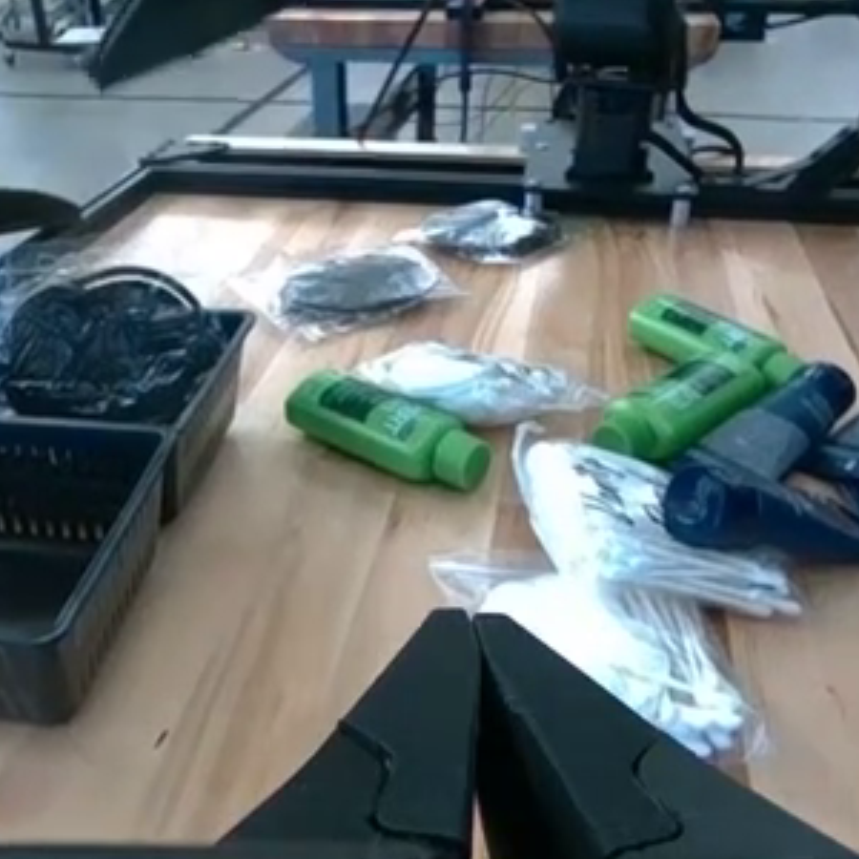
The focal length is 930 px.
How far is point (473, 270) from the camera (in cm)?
63.0
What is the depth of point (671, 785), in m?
0.07
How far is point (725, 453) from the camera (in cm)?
40.3
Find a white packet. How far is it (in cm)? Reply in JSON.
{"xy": [485, 387], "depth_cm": 44.2}
